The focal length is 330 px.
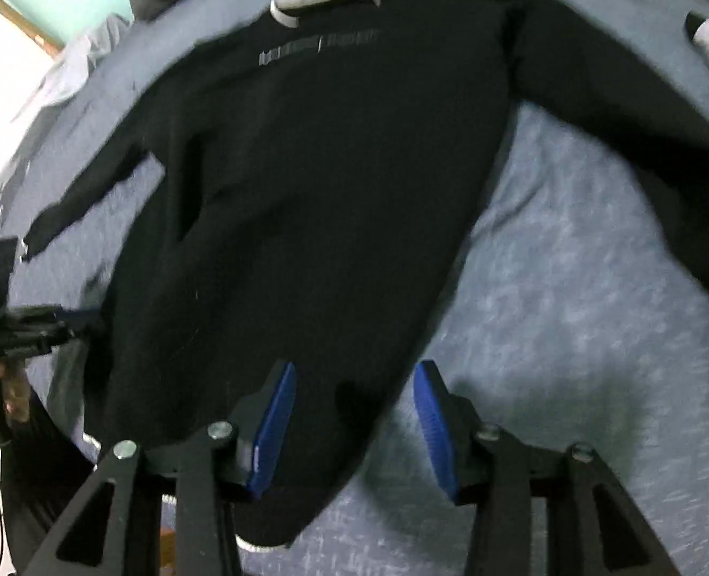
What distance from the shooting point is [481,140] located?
0.202 m

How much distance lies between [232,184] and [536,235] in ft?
0.726

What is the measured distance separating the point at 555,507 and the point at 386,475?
12.0cm

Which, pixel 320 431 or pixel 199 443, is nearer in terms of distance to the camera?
pixel 199 443

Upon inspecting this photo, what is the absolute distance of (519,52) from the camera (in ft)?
0.625

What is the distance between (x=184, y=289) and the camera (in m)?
0.206

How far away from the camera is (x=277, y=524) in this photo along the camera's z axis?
0.517 feet

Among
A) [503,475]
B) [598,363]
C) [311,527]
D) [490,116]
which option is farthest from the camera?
[490,116]

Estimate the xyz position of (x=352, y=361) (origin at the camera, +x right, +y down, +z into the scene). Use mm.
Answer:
(-1, 41, 179)

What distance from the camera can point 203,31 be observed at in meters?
0.465

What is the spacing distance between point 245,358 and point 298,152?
6.14 inches

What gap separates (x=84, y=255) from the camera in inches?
14.02

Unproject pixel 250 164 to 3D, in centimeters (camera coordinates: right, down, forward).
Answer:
(-8.3, -9.9, 24.3)

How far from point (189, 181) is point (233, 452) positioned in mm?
280

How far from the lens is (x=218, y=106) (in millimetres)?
306

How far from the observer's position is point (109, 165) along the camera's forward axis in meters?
0.379

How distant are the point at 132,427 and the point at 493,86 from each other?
372 mm

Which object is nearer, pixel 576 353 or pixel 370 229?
pixel 576 353

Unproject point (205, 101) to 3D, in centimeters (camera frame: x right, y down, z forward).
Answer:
(-17.9, -22.4, 32.1)

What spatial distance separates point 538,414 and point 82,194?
0.640 metres

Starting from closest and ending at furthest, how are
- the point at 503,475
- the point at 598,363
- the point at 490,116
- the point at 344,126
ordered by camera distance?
the point at 503,475 → the point at 598,363 → the point at 490,116 → the point at 344,126

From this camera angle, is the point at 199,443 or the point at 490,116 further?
the point at 490,116

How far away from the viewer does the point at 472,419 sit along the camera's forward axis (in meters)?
0.085
